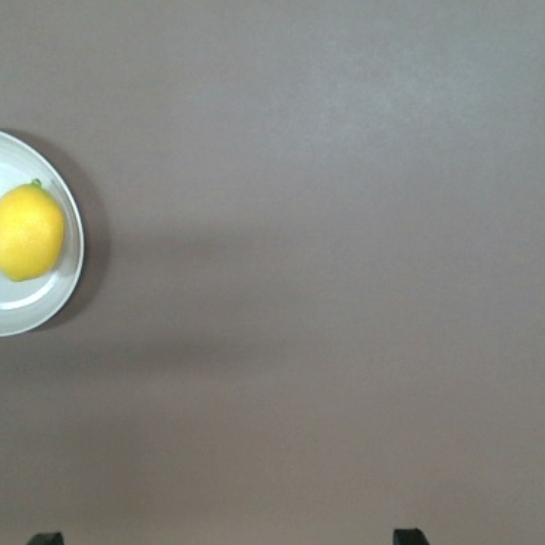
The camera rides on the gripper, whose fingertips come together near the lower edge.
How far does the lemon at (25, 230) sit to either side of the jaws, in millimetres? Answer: left by 197
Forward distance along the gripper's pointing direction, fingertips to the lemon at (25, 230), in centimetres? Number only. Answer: 33.5
